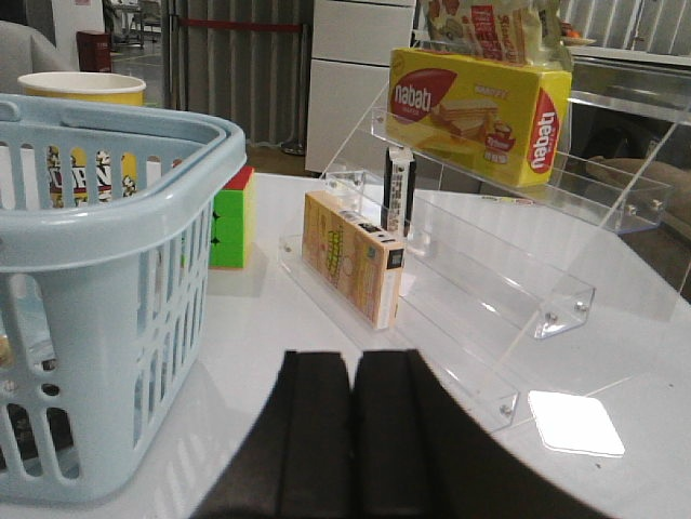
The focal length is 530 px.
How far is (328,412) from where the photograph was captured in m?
0.091

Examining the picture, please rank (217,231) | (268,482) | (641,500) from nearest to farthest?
(268,482), (641,500), (217,231)

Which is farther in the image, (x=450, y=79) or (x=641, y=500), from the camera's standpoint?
(x=450, y=79)

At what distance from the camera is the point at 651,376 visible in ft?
1.540

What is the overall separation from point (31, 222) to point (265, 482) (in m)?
0.164

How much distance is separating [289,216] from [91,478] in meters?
0.484

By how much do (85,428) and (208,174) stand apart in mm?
142

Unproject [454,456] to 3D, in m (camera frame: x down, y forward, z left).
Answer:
(0.028, 0.077, -0.015)

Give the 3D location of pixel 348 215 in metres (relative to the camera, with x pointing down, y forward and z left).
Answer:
(-0.042, 0.514, -0.003)

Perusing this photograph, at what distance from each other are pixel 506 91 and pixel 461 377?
0.235 m

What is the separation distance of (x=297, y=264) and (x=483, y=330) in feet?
0.698

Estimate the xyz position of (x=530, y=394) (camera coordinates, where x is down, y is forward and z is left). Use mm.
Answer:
(108, 433, -148)

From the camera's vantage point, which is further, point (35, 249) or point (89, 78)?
point (89, 78)

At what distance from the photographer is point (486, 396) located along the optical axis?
1.393ft

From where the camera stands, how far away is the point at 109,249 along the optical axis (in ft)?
0.688

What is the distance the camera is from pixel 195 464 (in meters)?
0.339

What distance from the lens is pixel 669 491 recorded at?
355 millimetres

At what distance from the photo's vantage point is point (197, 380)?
0.410 meters

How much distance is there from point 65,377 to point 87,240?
84mm

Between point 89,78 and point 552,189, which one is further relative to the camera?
point 89,78

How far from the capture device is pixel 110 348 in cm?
25.3

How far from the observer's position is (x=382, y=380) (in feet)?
0.333

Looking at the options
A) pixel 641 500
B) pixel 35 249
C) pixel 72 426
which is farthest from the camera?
pixel 641 500
